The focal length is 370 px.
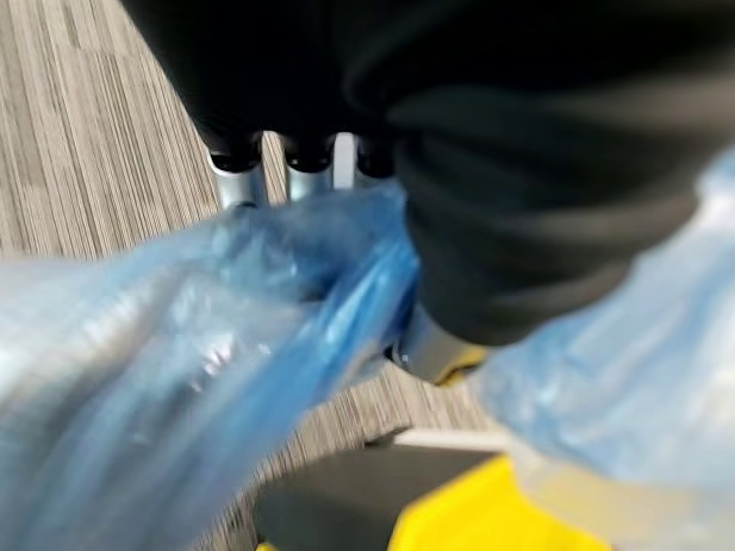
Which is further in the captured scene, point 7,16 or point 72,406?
point 7,16

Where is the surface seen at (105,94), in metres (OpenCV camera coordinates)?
(-0.413, -0.285, 0.614)

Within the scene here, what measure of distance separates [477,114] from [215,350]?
0.079m

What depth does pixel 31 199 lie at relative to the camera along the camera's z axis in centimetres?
52.1

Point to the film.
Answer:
(210, 383)

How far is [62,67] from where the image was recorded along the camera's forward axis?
591 millimetres

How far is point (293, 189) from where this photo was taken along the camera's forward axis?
14.1 centimetres

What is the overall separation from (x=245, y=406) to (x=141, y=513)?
3.0cm

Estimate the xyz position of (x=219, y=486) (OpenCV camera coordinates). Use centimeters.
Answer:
(-3.6, 5.1, 8.8)

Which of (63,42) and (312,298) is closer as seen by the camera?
(312,298)

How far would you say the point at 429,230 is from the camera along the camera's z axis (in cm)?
6.5

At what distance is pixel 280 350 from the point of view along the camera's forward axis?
93mm

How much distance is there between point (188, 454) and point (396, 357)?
61 mm

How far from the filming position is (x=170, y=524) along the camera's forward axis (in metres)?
0.081

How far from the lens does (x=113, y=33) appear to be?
64.9 cm

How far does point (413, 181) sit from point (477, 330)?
3.6 cm

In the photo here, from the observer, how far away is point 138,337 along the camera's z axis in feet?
0.312

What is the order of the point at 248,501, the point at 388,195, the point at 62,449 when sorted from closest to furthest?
the point at 62,449 < the point at 388,195 < the point at 248,501
